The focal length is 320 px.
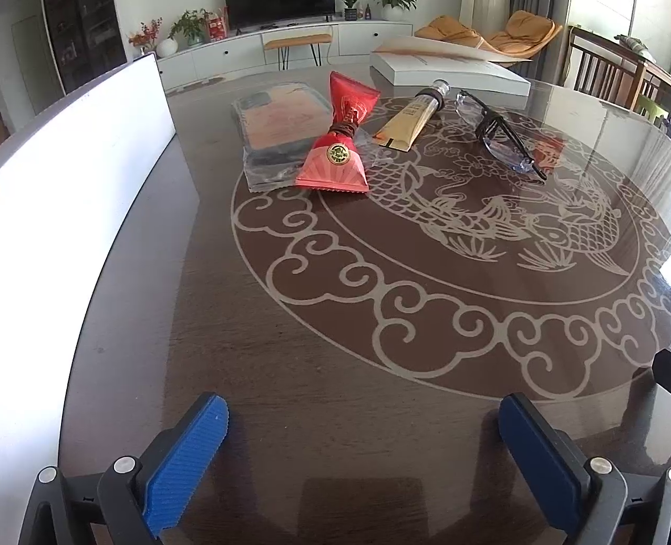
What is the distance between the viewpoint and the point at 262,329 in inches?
5.36

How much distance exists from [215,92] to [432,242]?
0.415 metres

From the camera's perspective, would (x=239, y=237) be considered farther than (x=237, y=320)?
Yes

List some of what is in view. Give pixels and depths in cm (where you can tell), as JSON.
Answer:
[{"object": "desk", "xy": [317, 349], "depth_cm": 12.8}, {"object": "red pouch", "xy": [340, 142], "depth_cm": 18.9}, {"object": "clear sleeve", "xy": [277, 134]}]

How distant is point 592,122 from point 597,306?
1.249ft

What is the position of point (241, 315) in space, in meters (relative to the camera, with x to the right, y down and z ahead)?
(-0.043, 0.019, 0.142)

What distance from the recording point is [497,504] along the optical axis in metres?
0.080

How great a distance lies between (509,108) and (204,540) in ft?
1.479

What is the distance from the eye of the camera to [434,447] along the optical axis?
9.8 cm

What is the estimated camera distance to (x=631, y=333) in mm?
116

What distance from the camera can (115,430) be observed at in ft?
0.350

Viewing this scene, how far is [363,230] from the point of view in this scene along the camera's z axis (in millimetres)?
172

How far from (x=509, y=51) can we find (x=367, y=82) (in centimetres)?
188.1

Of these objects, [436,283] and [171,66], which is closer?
[436,283]

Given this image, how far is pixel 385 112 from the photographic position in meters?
0.286

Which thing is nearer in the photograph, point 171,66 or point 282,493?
point 282,493

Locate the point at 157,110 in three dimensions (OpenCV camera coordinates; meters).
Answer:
(-0.177, -0.163, 0.256)

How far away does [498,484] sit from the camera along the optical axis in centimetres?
8.5
